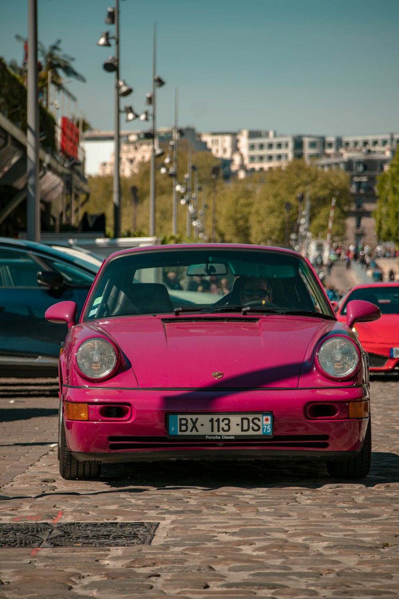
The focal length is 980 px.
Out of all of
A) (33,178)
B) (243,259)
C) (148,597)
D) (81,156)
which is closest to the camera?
(148,597)

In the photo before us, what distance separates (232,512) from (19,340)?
5.95 meters

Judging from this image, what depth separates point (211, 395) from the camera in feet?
17.5

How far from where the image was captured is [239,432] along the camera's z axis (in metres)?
5.36

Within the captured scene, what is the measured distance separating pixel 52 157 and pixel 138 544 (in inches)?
1864

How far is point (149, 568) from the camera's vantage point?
3838 mm

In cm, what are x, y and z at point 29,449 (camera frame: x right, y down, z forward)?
(-128, 113, 738)

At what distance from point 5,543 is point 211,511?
44.1 inches

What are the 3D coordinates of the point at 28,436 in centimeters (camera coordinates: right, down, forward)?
(-142, 114, 814)

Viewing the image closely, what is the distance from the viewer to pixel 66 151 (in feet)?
205

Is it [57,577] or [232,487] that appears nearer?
[57,577]

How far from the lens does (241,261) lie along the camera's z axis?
21.5 ft

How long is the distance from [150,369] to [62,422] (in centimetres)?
73

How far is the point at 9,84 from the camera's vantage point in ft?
136

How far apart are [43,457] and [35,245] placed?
4.69 meters

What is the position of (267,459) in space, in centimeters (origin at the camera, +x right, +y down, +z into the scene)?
(44, 103, 630)

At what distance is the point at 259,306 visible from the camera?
6.22 m

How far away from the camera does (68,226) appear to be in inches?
1865

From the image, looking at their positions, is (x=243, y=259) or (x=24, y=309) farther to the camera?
(x=24, y=309)

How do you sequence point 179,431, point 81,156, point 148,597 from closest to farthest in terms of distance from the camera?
point 148,597, point 179,431, point 81,156

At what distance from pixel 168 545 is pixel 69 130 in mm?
62196

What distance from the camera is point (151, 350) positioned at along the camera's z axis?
18.1 feet

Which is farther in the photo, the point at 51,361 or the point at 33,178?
the point at 33,178
